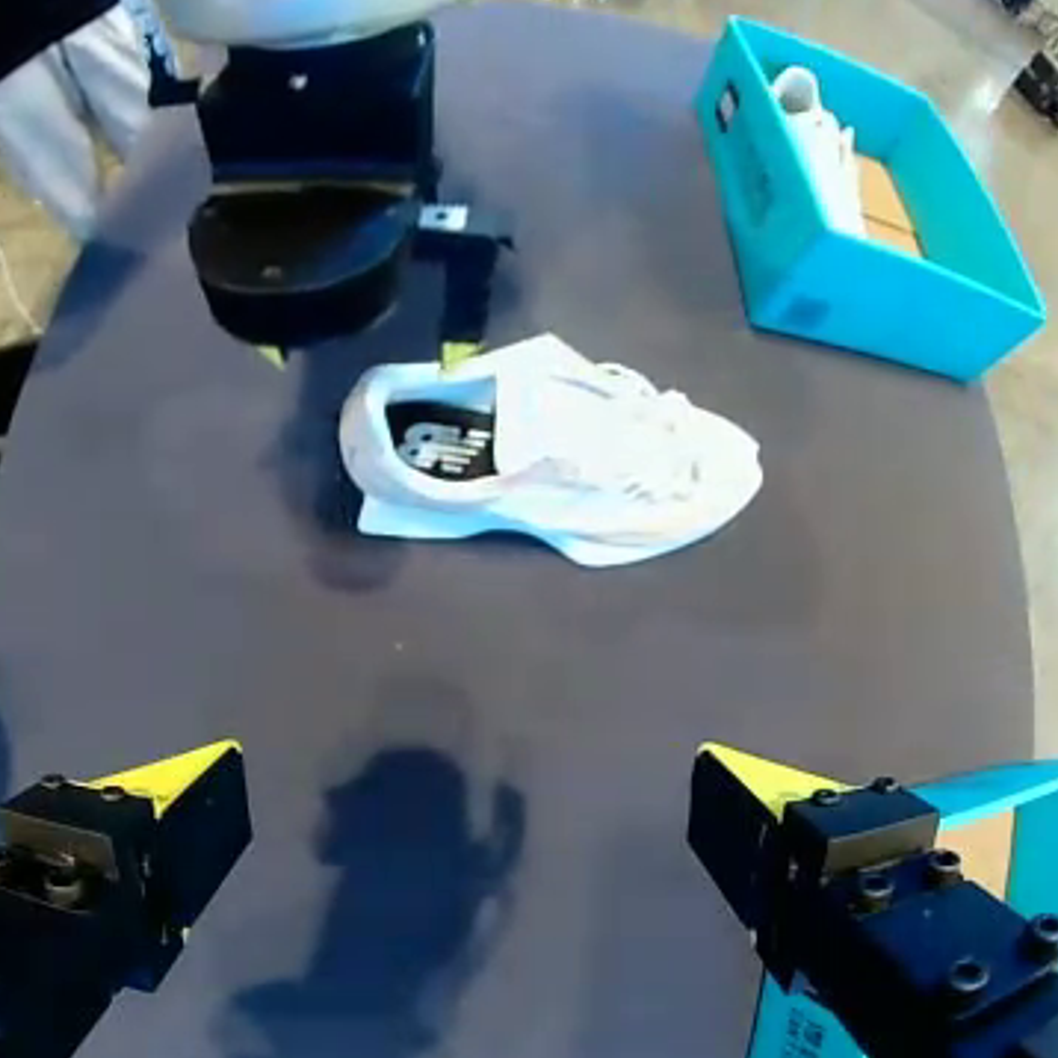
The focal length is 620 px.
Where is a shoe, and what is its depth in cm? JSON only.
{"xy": [545, 444], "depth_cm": 35.0}
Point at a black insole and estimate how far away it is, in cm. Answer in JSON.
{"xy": [447, 438], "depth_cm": 39.9}
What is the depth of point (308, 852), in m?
0.36
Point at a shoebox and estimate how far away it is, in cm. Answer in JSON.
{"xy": [947, 305], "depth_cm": 40.9}
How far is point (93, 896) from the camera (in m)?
0.06
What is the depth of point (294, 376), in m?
0.46
